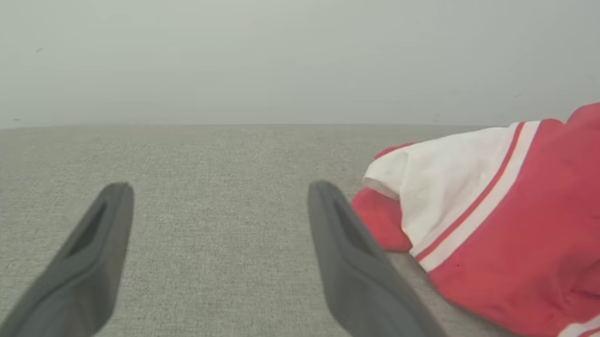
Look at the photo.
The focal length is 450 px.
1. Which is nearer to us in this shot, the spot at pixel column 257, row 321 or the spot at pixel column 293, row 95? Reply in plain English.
The spot at pixel column 257, row 321 is nearer the lens.
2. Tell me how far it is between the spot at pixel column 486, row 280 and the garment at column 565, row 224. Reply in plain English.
The distance is about 60 mm.
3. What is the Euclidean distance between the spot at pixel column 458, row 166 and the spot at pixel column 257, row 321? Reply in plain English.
It's about 167 mm.
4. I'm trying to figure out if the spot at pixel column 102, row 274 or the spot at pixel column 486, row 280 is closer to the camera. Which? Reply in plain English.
That's the spot at pixel column 102, row 274.
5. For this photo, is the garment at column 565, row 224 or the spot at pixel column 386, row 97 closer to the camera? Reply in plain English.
It looks like the garment at column 565, row 224 is nearer.
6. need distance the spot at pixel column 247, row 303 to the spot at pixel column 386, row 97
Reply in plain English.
Roughly 480 mm.
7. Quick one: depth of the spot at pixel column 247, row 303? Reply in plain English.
Roughly 260 mm.
